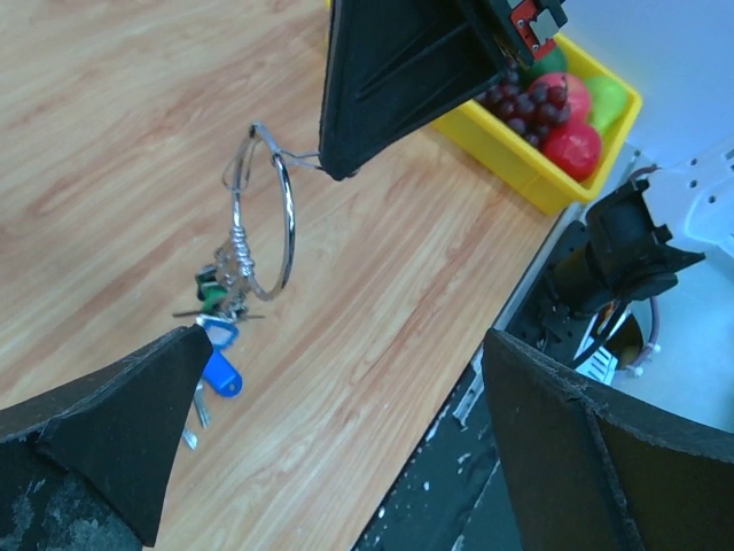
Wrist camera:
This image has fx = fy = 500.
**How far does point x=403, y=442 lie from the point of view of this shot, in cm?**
40.9 cm.

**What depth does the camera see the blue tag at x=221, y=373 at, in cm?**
I'd say 37.5 cm.

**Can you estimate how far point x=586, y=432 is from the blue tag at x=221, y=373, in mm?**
I get 327 mm.

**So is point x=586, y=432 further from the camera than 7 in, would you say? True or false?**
false

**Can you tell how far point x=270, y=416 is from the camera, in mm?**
It's roughly 381 mm from the lens.

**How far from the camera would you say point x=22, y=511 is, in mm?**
64 mm or so.

